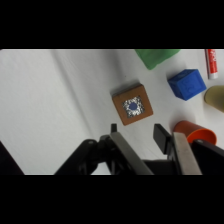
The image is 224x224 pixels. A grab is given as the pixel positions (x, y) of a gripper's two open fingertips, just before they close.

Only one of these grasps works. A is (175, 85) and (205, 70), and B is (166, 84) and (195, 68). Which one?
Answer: B

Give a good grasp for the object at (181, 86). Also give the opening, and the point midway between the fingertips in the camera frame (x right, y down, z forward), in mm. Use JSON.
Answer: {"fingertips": [[178, 100], [190, 67]], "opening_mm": 90, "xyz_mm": [194, -78, 327]}

